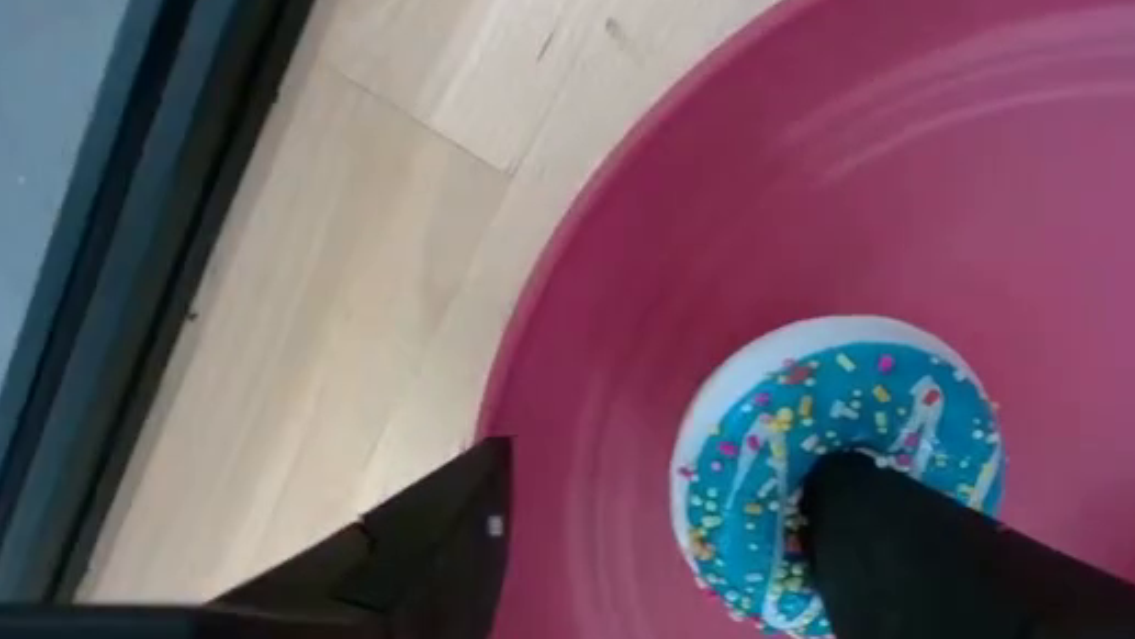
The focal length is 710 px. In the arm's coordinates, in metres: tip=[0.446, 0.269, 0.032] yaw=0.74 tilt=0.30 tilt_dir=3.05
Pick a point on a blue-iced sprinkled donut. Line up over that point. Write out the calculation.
Blue-iced sprinkled donut: at (767, 473)
Where the gripper would land: (660, 471)
Gap right in the picture ≈ 0.015 m
Gap up in the picture ≈ 0.004 m
Picture right, in the arm's axes = (cos(yaw), sin(yaw)) = (cos(0.74), sin(0.74)) = (0.738, 0.674)
Picture up, in the arm's axes = (-sin(yaw), cos(yaw)) = (-0.674, 0.738)
Move = gap right * picture right + gap up * picture up = 0.015 * (0.738, 0.674) + 0.004 * (-0.674, 0.738) = (0.008, 0.013) m
New position = tip + move = (0.446, 0.269) + (0.008, 0.013) = (0.454, 0.282) m
Length of the move = sqrt(0.008^2 + 0.013^2) = 0.015 m
Lined up before the move (within 0.02 m)? 0.015 < 0.02, so yes
